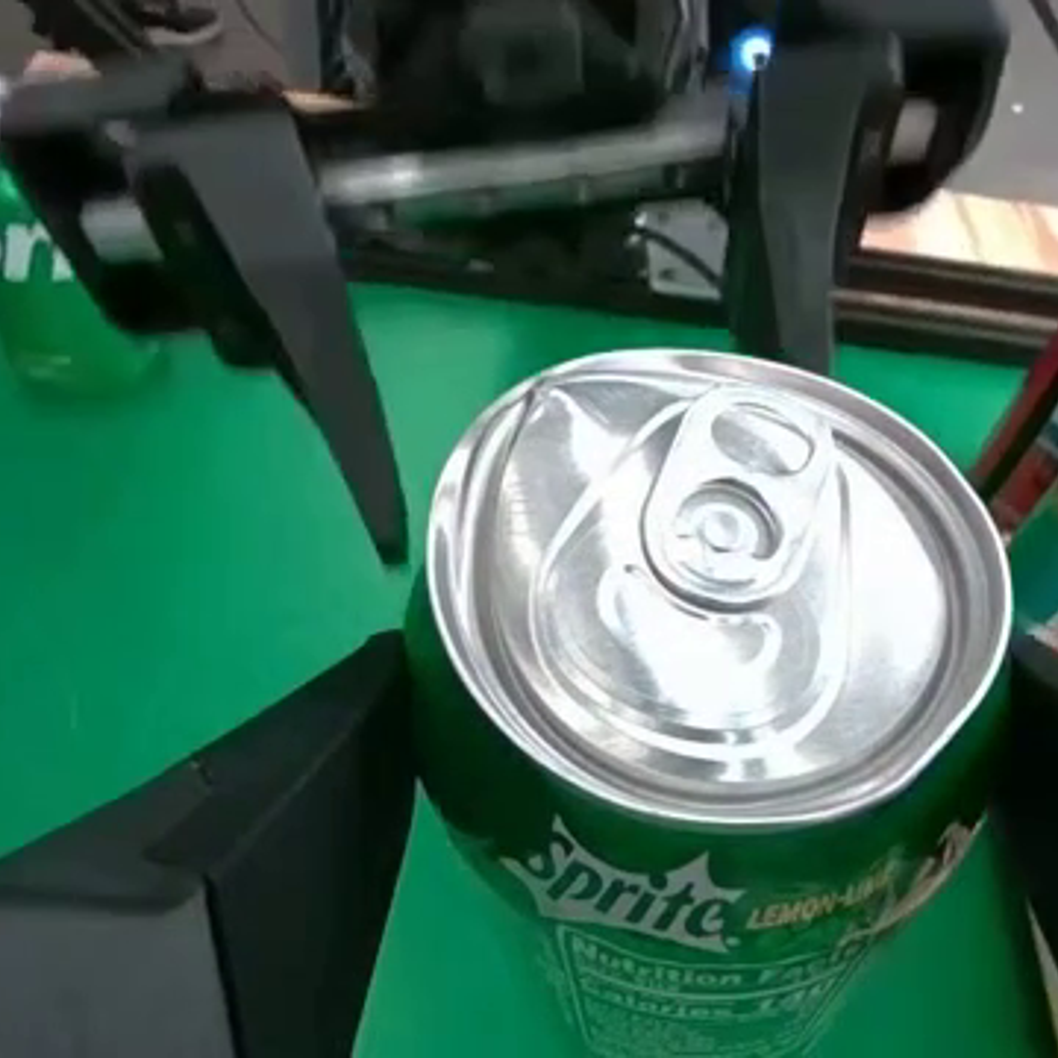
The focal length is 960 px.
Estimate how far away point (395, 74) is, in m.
0.176
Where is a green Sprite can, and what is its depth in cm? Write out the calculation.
Position in the image: (709, 615)
Opposite edges: (415, 703), (1000, 703)
Size in pixels = 1000 - 415 = 585 px
Real size ≈ 5.4 cm
Distance = focal length * real size / size in pixels = 960 * 5.4 / 585 = 8.9 cm
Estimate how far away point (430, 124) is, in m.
0.180
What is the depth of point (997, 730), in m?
0.090
